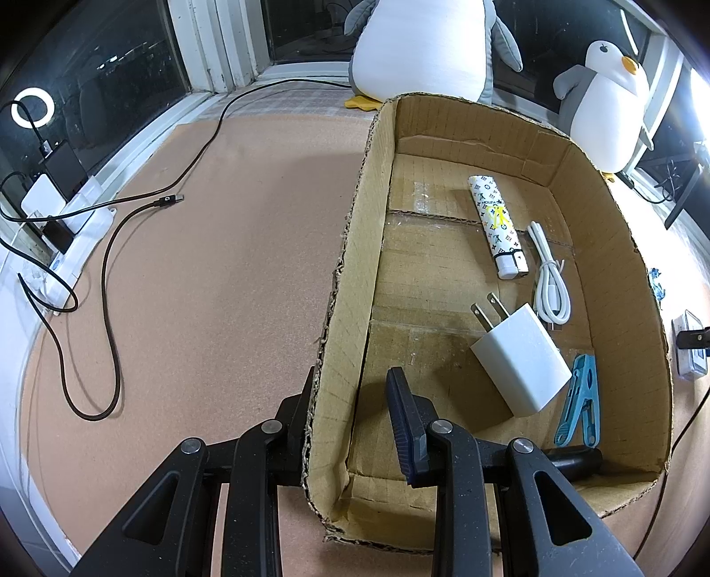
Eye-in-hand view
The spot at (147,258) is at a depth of 6.9 in.
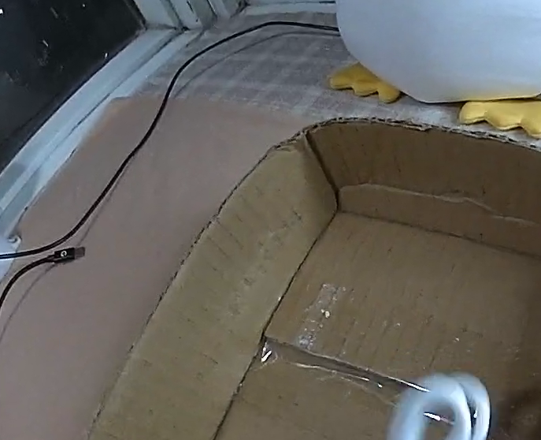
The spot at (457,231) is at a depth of 8.6 in.
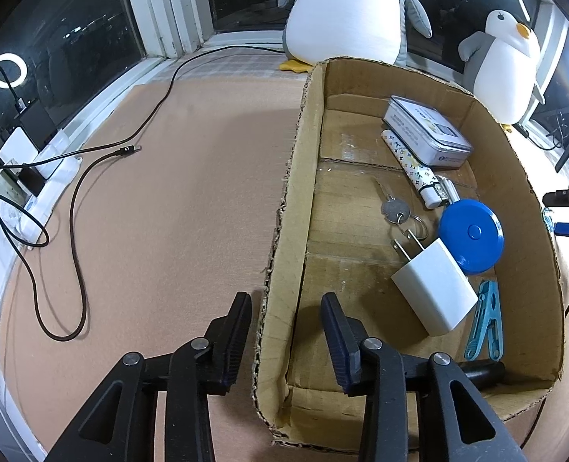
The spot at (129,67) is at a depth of 12.1 in.
